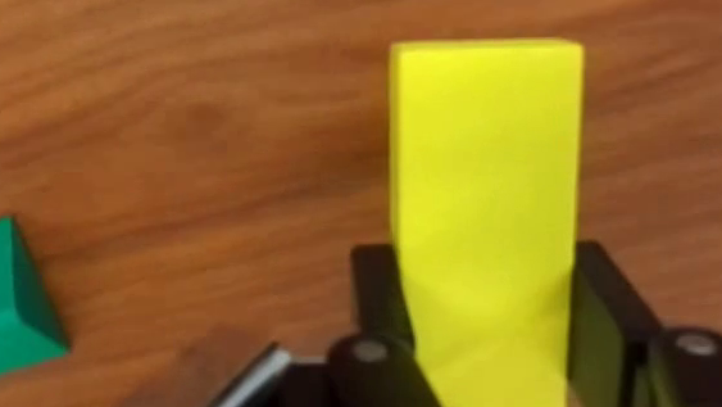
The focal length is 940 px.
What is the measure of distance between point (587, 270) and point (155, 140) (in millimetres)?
118

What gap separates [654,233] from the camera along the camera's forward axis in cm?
23.6

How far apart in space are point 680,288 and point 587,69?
0.203 ft

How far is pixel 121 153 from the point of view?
0.232 m

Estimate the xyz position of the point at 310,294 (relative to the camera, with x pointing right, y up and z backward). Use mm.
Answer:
(-13, -24, -243)

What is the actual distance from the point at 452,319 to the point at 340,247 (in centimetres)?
7.4

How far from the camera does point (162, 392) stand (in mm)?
115

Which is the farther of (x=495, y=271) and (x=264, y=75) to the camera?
(x=264, y=75)

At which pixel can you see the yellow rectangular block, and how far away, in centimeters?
[490, 191], 16.4 centimeters

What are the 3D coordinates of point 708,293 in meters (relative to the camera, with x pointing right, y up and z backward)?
(0.088, -0.023, -0.241)

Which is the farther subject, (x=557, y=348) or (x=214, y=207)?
(x=214, y=207)

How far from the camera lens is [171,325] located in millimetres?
246

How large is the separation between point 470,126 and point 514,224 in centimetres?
1.9

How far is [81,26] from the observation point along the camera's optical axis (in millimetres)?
223

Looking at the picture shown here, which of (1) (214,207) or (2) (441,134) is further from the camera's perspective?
(1) (214,207)

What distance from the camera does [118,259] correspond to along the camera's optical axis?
241 millimetres

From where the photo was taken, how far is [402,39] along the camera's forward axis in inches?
8.76

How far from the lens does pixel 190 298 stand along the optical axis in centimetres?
24.4
